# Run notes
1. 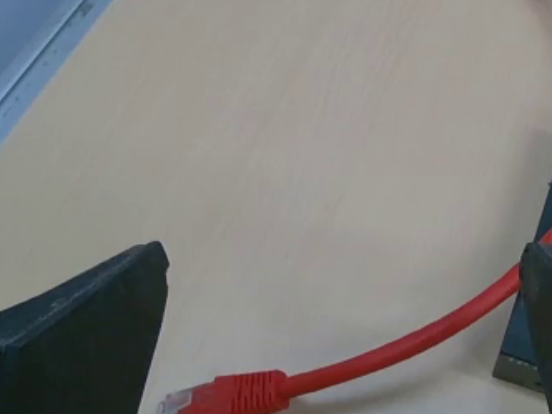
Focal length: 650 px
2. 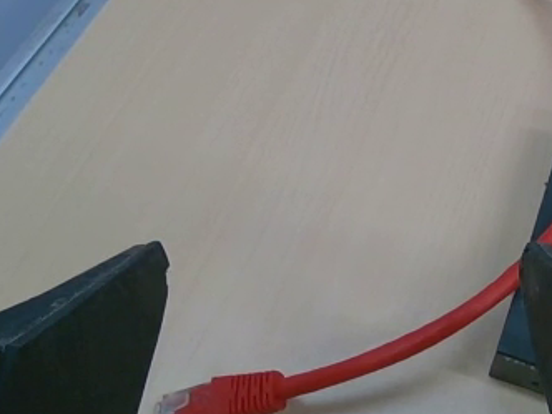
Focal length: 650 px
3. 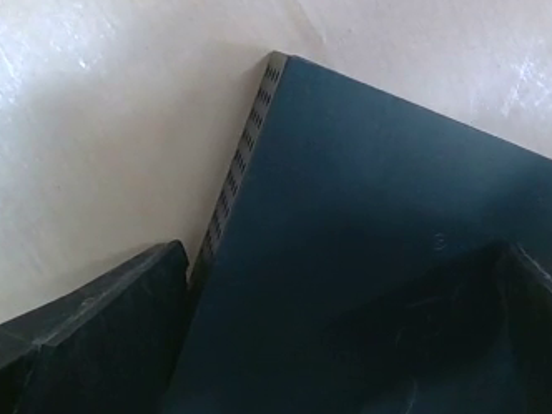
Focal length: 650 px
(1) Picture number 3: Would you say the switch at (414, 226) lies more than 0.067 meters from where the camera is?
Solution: yep
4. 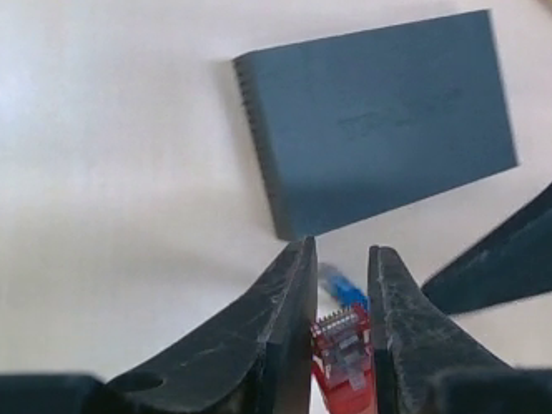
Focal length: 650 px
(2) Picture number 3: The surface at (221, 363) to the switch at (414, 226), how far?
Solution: About 0.051 meters.
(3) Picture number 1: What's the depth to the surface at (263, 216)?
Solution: I'd estimate 0.243 meters.
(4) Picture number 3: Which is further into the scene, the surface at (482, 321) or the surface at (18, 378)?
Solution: The surface at (482, 321) is further away.
